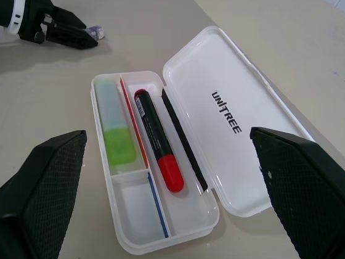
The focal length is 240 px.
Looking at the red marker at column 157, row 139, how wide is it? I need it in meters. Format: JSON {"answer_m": 0.017}
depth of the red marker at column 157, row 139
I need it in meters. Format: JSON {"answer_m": 0.245}
